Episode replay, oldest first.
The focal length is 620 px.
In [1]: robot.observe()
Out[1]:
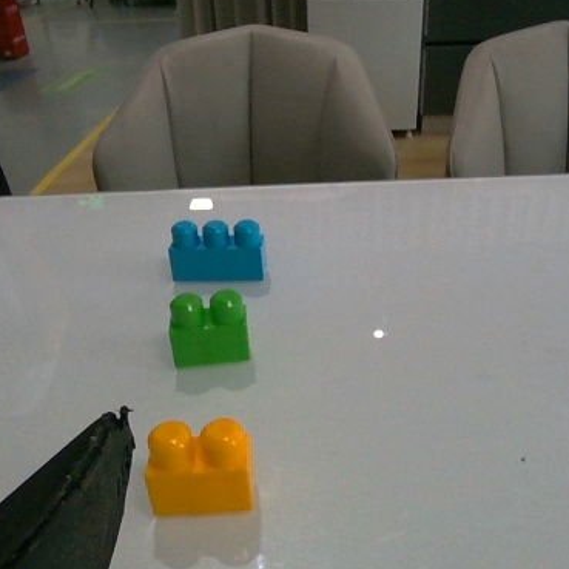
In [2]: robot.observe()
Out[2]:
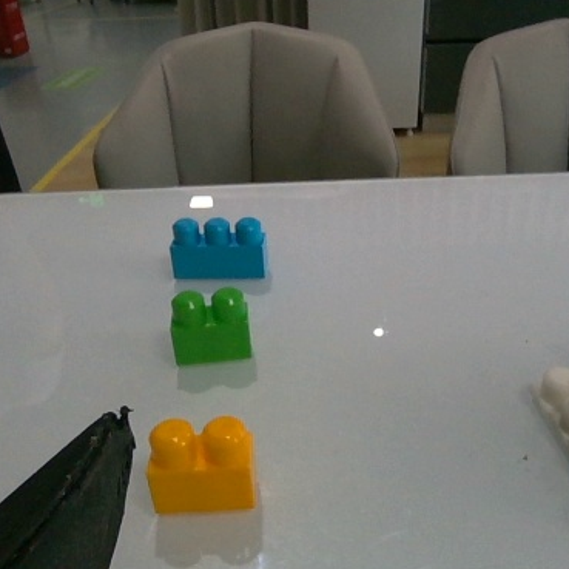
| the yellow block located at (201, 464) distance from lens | 14.5 inches. |
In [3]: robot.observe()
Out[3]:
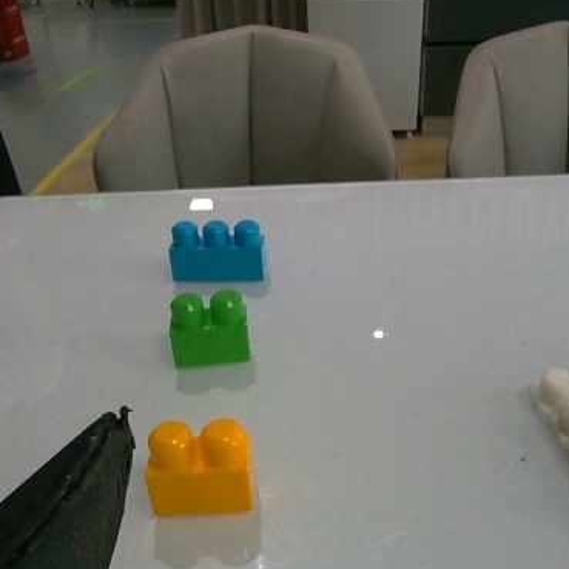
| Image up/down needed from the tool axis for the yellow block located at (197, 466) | Down. |
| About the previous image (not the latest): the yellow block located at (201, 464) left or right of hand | Left. |
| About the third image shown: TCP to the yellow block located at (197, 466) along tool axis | 7.2 inches. |
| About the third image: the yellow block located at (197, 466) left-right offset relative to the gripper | 2.9 inches to the left. |
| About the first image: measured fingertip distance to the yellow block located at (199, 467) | 11.5 inches. |
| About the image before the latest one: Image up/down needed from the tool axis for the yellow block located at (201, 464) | Down. |
